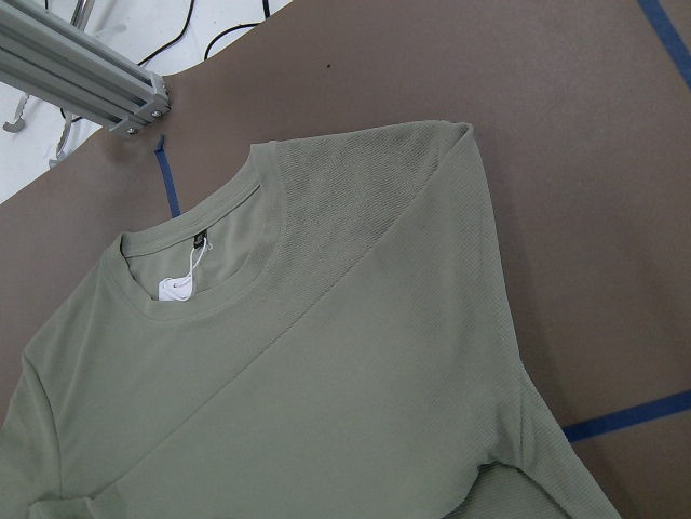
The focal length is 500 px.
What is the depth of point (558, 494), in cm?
29.4
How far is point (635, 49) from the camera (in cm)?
32.3
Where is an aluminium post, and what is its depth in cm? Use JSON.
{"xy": [87, 76], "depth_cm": 41.2}
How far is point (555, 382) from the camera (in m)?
0.32
